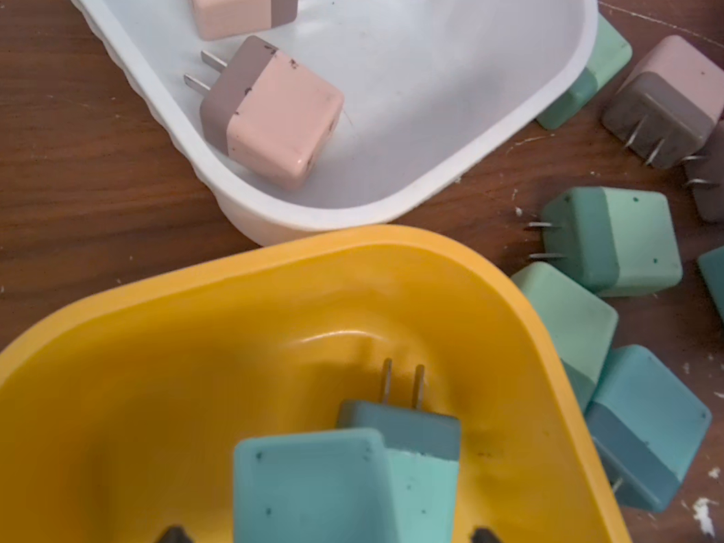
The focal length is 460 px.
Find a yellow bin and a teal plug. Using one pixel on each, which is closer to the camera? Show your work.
Yellow bin: at (96, 429), depth ≈ 15.9 cm
Teal plug: at (607, 229), depth ≈ 19.3 cm
Compare the depths: 15.9 < 19.3
Answer: yellow bin
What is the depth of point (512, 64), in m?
0.199
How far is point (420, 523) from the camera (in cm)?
14.8
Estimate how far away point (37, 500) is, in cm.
13.9
